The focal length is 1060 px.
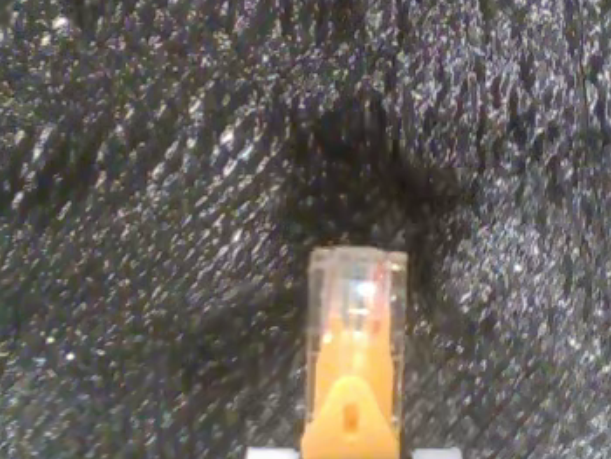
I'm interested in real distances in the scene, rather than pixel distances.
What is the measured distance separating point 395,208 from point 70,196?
0.127 meters

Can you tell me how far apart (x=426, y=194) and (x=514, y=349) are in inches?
2.63

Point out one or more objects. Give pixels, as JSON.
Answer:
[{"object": "cable", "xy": [353, 409]}]

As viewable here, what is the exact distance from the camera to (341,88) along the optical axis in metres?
0.408

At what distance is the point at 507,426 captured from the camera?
388 mm

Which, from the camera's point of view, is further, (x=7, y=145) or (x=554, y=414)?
(x=7, y=145)

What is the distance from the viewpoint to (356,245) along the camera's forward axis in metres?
0.402

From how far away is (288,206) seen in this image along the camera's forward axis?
0.407m

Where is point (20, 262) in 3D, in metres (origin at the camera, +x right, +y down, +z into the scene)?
(-0.111, 0.013, 0.423)

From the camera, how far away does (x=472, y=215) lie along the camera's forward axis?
39.7 cm

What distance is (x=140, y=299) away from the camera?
0.413 meters

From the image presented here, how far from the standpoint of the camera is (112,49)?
0.422 metres

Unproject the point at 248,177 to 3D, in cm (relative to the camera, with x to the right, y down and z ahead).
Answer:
(-2.2, -2.0, 41.0)

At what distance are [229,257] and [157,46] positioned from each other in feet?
0.287

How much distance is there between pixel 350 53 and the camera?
40.8 cm

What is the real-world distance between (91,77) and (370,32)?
0.363 feet
